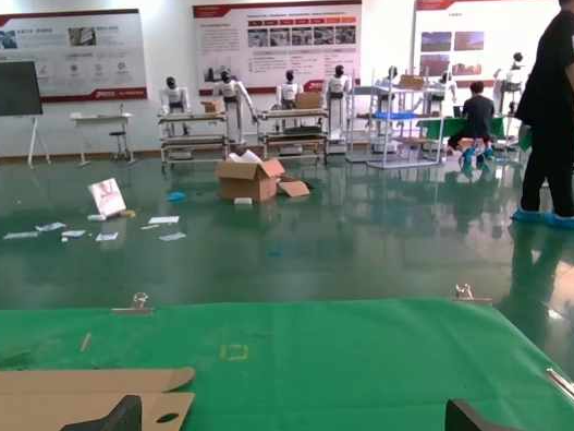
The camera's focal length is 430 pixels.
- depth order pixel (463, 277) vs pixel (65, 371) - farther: pixel (463, 277)
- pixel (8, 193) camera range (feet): 17.1
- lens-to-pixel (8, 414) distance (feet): 1.6
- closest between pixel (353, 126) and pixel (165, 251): pixel (165, 251)
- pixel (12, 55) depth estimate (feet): 21.9
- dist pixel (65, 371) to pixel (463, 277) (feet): 9.0
